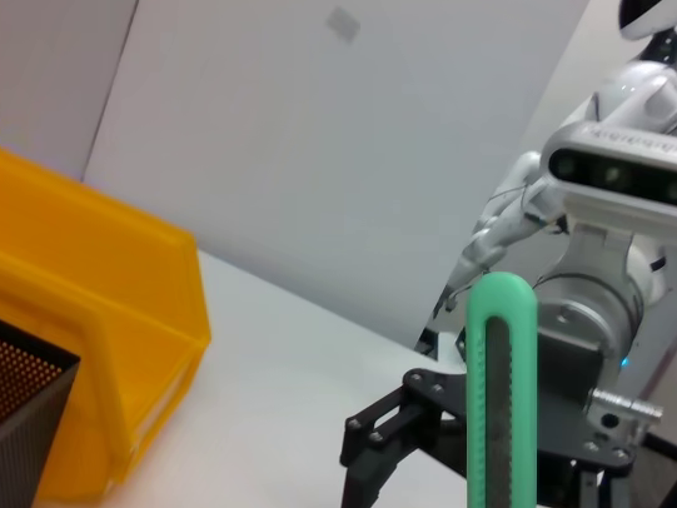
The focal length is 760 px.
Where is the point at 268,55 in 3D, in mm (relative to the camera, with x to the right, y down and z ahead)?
(-70, -198, 759)

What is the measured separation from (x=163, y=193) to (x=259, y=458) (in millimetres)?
392

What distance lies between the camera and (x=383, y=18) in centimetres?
73.8

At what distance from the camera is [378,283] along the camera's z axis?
0.814m

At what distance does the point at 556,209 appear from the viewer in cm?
185.9

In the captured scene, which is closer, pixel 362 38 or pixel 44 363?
pixel 44 363

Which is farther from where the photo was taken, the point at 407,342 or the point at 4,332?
the point at 407,342

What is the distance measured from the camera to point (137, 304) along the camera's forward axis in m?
0.475

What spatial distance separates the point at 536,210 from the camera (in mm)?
1878

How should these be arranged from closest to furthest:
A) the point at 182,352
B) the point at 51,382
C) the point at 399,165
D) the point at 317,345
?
1. the point at 51,382
2. the point at 182,352
3. the point at 317,345
4. the point at 399,165

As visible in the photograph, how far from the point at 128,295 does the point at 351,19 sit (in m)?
0.395

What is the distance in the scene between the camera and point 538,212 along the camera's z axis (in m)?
1.878

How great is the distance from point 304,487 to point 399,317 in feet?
1.154

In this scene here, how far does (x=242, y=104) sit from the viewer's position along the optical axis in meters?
0.775

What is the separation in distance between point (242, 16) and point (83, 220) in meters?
0.364

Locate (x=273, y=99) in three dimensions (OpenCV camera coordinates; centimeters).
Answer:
(-6.6, -15.7, 77.1)

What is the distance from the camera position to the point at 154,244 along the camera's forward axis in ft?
1.516

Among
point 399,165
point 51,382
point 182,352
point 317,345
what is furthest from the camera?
point 399,165

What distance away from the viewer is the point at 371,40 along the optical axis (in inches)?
29.31

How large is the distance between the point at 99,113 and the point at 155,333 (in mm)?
390

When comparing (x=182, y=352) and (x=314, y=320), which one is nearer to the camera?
(x=182, y=352)

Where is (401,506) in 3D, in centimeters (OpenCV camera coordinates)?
(4.2, 17.0, 51.9)

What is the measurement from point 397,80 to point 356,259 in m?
0.189
